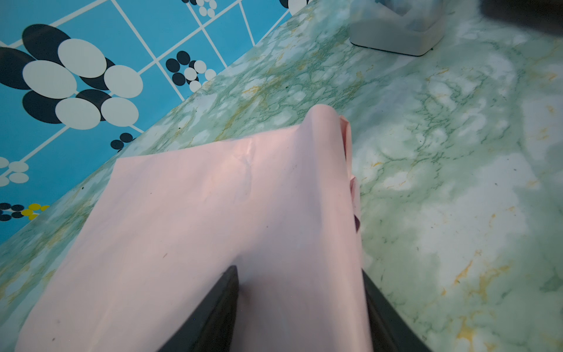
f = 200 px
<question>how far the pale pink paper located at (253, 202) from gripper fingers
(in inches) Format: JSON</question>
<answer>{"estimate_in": 1.7}</answer>
